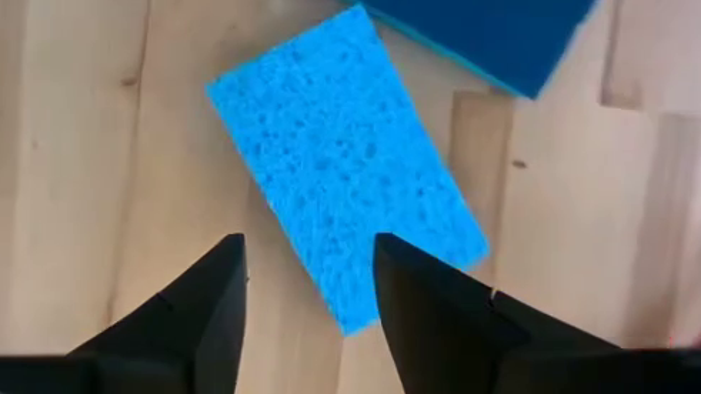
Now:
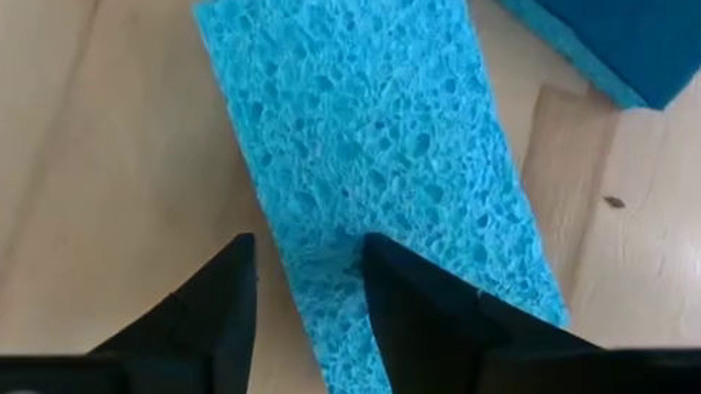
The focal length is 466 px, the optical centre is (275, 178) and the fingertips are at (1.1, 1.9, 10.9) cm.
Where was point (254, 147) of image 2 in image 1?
[260, 171]
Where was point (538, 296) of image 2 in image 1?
[466, 235]
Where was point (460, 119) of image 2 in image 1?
[394, 128]
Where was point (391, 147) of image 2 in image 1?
[350, 155]
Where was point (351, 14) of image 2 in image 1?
[308, 74]
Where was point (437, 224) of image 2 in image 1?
[390, 200]
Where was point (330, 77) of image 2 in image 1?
[301, 118]
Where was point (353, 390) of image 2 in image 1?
[351, 315]
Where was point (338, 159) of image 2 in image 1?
[315, 170]
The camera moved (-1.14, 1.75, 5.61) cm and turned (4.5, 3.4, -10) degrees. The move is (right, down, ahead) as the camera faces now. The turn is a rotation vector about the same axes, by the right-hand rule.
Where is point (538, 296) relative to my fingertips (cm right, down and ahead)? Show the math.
In image 1: (466, 235)
Lens distortion: small
With the camera's turn undone = (466, 235) rotated by (-4.5, -3.4, 10) degrees = (421, 301)
Shift in x = 421 − 538 = -117 px
Pixels from centre = 421 − 275 = 146 px
Depth = (focal length × move right − pixels from centre × move ahead) / shift = (466 × (-1.14) − 146 × 5.61) / (-117) = (-531.24 − 819.06) / (-117) = -1350.3 / (-117) = 11.5 cm
Right of the camera = (x − centre x) × depth / focal length = (538 − 275) × 11.5 / 466 = 6.5 cm
Down from the camera = (y − centre y) × depth / focal length = (296 − 178) × 11.5 / 466 = 2.9 cm
From the fingertips = (right, down, depth) − fingertips = (6.5, 2.9, 11.5) − (1.1, 1.9, 10.9) = (5.4, 1.0, 0.6) cm
Between the fingers? no
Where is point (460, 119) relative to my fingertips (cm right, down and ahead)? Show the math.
In image 1: (394, 128)
Lens distortion: small
With the camera's turn undone = (394, 128) rotated by (-4.5, -3.4, 10) degrees = (368, 184)
Shift in x = 368 − 460 = -92 px
Pixels from centre = 368 − 275 = 93 px
Depth = (focal length × move right − pixels from centre × move ahead) / shift = (466 × (-1.14) − 93 × 5.61) / (-92) = (-531.24 − 521.73) / (-92) = -1052.97 / (-92) = 11.4 cm
Right of the camera = (x − centre x) × depth / focal length = (460 − 275) × 11.4 / 466 = 4.5 cm
Down from the camera = (y − centre y) × depth / focal length = (119 − 178) × 11.4 / 466 = -1.4 cm
From the fingertips = (right, down, depth) − fingertips = (4.5, -1.4, 11.4) − (1.1, 1.9, 10.9) = (3.4, -3.3, 0.5) cm
Between the fingers? no
